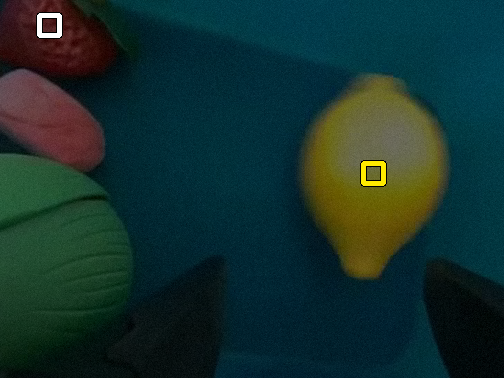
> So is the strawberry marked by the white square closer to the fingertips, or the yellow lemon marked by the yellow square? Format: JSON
{"value": "yellow lemon"}
